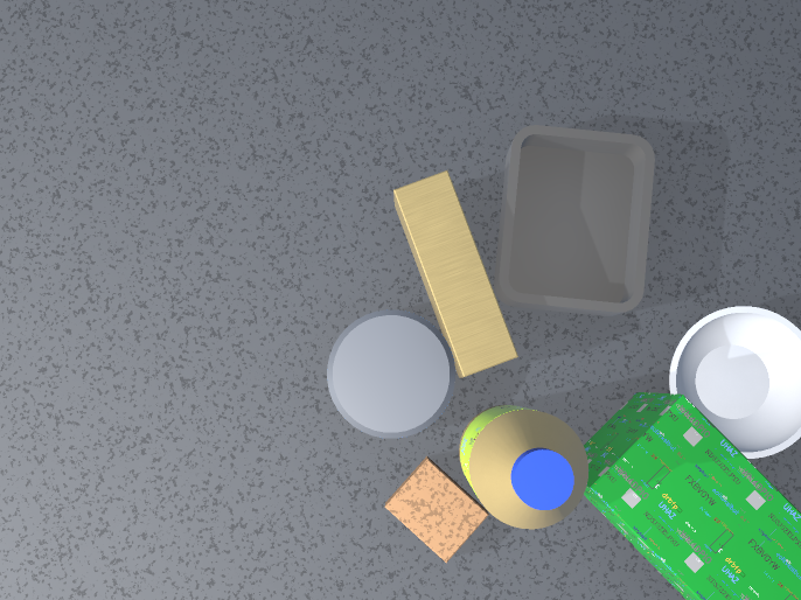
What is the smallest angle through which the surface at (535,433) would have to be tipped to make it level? 60°.
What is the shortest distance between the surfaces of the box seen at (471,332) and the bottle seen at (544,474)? 3 centimeters.
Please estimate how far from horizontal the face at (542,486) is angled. 0°.
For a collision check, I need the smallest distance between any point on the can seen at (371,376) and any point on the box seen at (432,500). 2 centimeters.
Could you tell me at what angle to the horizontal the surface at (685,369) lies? 43°.
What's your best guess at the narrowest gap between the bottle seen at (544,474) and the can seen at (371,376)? 2 centimeters.
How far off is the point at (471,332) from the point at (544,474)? 14 centimeters.
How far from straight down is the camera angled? 5°.
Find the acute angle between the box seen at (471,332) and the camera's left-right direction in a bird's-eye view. 70°.
